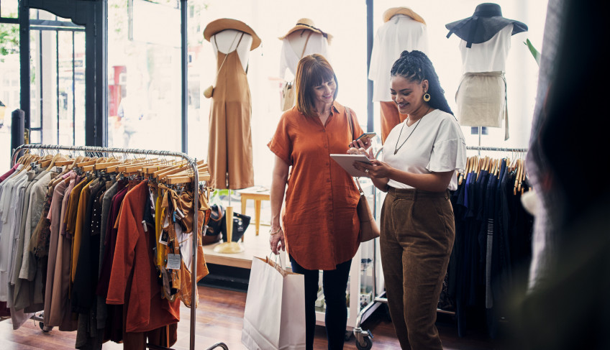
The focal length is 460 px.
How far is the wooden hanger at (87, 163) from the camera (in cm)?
240.3
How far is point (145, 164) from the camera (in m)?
2.229
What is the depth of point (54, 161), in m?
2.590
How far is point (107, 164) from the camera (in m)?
2.312
